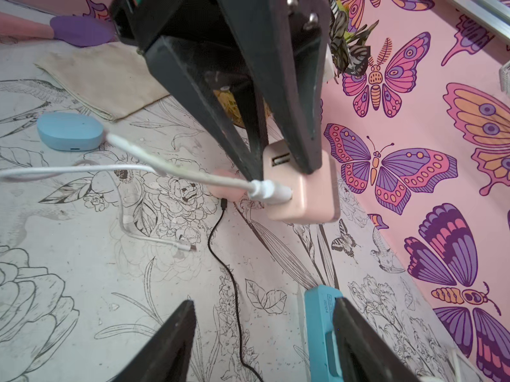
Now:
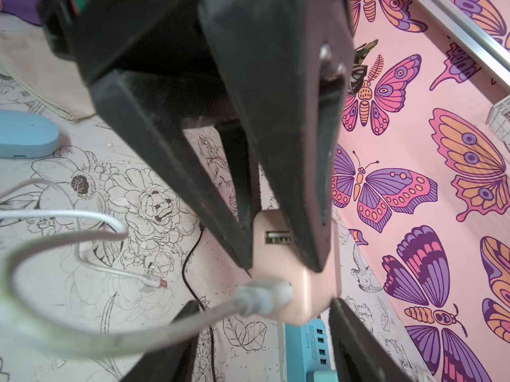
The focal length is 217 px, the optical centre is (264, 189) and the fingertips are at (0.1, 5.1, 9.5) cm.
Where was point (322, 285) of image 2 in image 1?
[317, 195]
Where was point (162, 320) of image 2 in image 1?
[192, 280]
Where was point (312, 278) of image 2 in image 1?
[307, 183]
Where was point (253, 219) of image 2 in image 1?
[262, 152]
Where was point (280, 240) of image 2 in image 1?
[282, 162]
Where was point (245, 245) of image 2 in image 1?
[257, 169]
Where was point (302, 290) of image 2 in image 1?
[300, 191]
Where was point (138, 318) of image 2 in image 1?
[173, 278]
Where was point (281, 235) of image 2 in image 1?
[283, 159]
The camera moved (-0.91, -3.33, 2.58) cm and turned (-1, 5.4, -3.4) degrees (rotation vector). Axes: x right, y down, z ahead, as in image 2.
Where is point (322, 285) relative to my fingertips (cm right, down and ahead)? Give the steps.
In image 1: (317, 195)
Lens distortion: small
With the camera's turn undone = (317, 195) rotated by (1, -5.4, 3.4) degrees = (295, 194)
Parallax in y = 194 - 285 = -91 px
Pixels from centre = 194 - 189 = 5 px
Depth = (focal length * move down - pixels from centre * move ahead) / parallax = (217 * (-3.33) - 5 * 2.58) / (-91) = (-722.61 - 12.9) / (-91) = -735.51 / (-91) = 8.1 cm
Right of the camera ~ 2.1 cm
Down from the camera ~ 3.4 cm
Offset = (right, down, depth) - fingertips = (2.1, 3.4, 8.1) - (0.1, 5.1, 9.5) = (2.0, -1.7, -1.4) cm
Between the fingers? no
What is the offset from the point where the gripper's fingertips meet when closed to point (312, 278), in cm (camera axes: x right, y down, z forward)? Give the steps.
In image 1: (307, 183)
Lens distortion: small
With the camera's turn undone = (307, 183) rotated by (1, -5.4, 3.4) degrees = (286, 181)
Parallax in y = 181 - 278 = -97 px
Pixels from centre = 181 - 189 = -8 px
Depth = (focal length * move down - pixels from centre * move ahead) / parallax = (217 * (-3.33) - (-8) * 2.58) / (-97) = (-722.61 - (-20.64)) / (-97) = -701.97 / (-97) = 7.2 cm
Right of the camera ~ 1.6 cm
Down from the camera ~ 2.8 cm
Offset = (right, down, depth) - fingertips = (1.6, 2.8, 7.2) - (0.1, 5.1, 9.5) = (1.5, -2.3, -2.3) cm
Between the fingers? no
